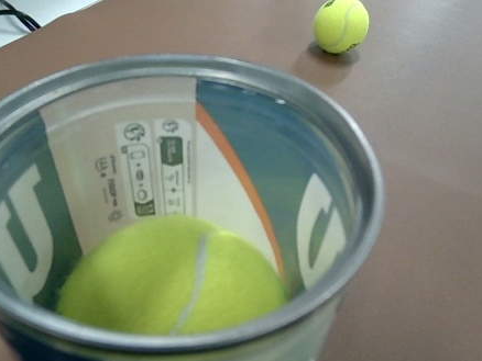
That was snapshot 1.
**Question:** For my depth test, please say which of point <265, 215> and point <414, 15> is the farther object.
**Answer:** point <414, 15>

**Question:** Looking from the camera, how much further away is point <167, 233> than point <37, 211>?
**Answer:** around 0.030 m

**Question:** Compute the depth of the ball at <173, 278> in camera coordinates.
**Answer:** around 0.145 m

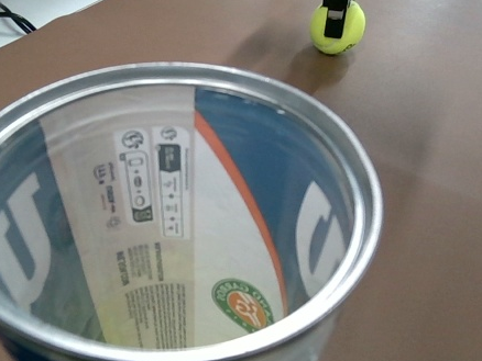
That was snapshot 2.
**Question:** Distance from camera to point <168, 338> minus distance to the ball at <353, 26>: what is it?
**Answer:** around -0.346 m

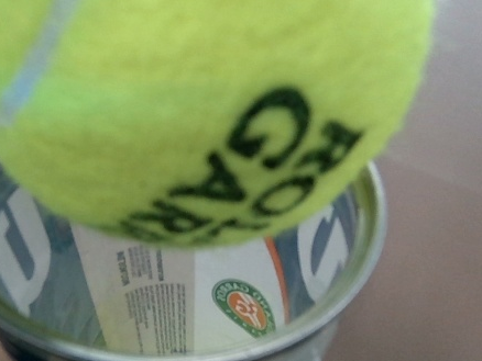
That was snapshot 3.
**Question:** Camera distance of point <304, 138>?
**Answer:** around 0.066 m

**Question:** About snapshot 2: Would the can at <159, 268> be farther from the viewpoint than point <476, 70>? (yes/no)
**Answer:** no

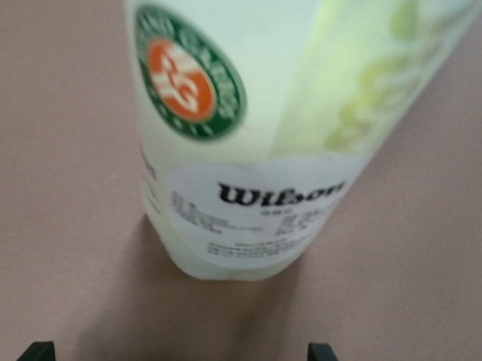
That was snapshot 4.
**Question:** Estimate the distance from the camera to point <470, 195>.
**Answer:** around 0.223 m

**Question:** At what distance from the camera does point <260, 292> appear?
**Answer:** around 0.180 m

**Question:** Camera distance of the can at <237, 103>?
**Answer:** around 0.084 m

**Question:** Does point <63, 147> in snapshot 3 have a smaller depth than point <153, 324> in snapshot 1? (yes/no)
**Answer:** yes

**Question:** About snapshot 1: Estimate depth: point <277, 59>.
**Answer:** around 0.543 m

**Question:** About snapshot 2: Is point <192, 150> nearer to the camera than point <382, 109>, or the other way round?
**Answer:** point <192, 150>

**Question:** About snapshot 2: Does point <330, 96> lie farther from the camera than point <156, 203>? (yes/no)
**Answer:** yes

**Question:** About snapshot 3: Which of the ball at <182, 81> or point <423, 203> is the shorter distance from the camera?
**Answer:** the ball at <182, 81>

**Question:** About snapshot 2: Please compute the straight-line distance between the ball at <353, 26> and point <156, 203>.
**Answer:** around 0.454 m

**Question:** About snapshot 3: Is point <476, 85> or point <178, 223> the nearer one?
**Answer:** point <178, 223>

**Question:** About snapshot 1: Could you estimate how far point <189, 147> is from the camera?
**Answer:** around 0.145 m

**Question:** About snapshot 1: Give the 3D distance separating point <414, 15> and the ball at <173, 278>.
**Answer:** around 0.674 m

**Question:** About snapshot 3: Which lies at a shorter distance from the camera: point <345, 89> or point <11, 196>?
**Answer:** point <345, 89>

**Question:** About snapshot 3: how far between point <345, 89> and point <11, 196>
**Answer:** around 0.105 m

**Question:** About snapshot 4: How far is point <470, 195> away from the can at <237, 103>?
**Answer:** around 0.182 m

